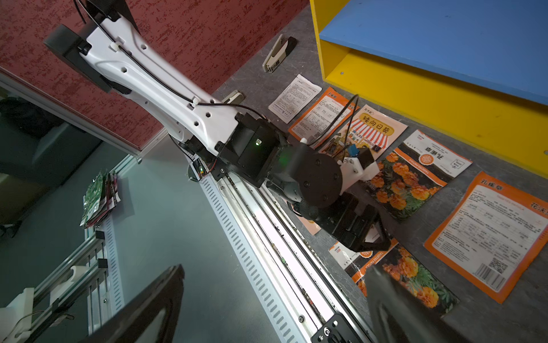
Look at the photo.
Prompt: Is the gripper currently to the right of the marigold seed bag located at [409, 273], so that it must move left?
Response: no

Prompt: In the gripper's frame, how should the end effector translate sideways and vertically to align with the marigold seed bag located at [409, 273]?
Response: 245mm right, then 219mm down

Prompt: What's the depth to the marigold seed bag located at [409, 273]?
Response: about 340mm

